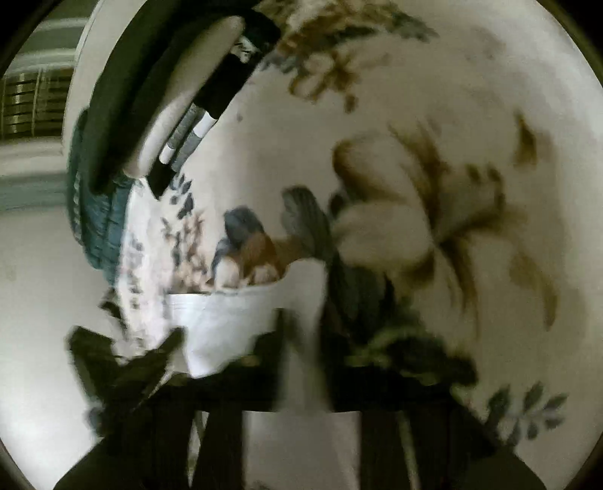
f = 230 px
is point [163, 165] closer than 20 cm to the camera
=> no
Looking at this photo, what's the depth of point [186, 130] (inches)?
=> 9.3 in or so.
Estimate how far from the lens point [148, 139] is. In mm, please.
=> Depth: 222 mm.
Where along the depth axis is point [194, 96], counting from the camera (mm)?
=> Maybe 198 mm.
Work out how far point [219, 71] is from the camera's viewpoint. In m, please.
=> It's roughly 0.182 m from the lens.
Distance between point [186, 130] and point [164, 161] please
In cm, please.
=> Just about 6.0 cm.
